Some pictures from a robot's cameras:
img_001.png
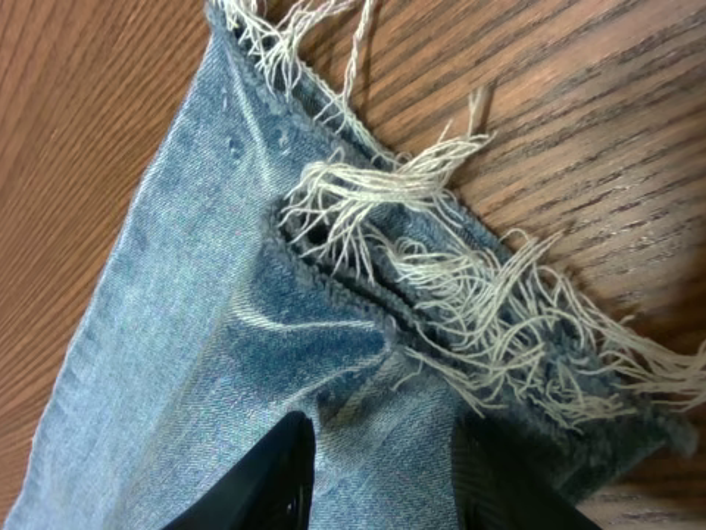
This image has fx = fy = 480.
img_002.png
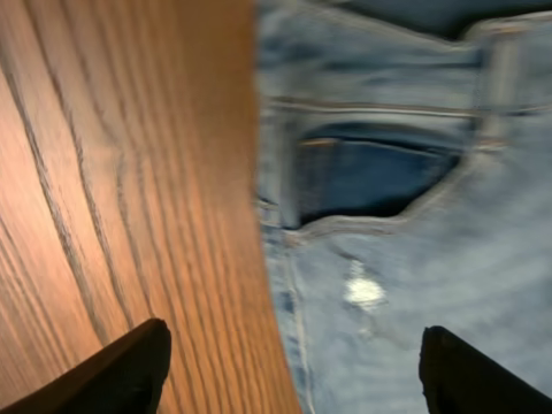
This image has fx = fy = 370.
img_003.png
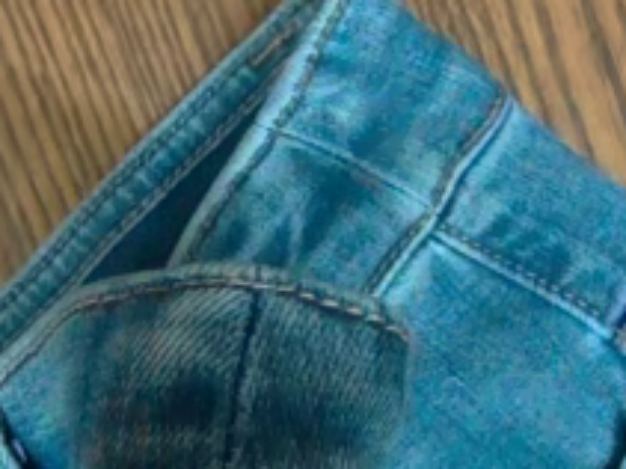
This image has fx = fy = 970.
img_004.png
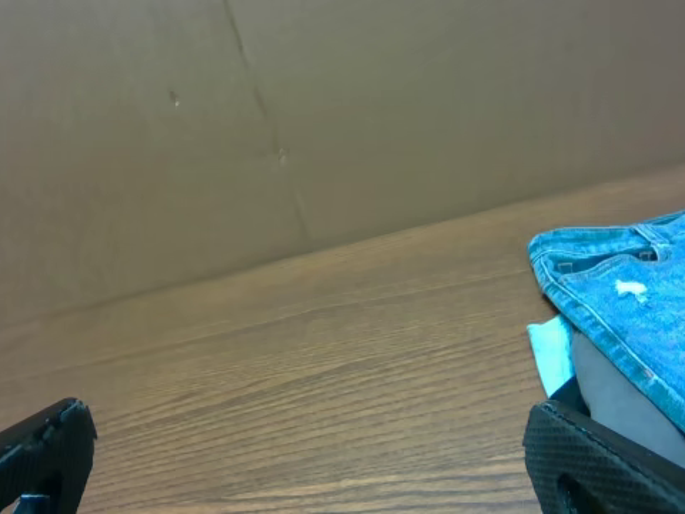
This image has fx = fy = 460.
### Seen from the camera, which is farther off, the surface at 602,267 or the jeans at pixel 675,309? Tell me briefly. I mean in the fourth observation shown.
The surface at 602,267 is further.

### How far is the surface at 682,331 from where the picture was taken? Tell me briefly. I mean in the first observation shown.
I'd estimate 74 mm.

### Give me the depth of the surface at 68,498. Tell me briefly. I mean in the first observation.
The surface at 68,498 sits about 226 mm away.

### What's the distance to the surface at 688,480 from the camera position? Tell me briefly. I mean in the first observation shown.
Depth: 77 mm.

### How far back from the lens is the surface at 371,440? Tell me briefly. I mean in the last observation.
I'd say 328 mm.

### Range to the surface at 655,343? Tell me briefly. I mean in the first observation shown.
Around 77 mm.

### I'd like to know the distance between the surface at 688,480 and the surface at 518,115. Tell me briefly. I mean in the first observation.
Roughly 69 mm.

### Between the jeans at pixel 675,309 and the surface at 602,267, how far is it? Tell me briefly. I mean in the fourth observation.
71 mm or so.

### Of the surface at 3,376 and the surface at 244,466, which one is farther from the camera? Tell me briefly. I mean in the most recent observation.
Probably the surface at 3,376.

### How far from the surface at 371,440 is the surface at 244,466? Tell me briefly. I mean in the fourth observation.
Around 96 mm.

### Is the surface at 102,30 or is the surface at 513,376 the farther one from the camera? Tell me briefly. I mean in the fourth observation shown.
The surface at 102,30 is the farther one.

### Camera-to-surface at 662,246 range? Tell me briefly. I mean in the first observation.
Close to 73 mm.

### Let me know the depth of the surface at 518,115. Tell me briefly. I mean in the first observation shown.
I'd say 83 mm.

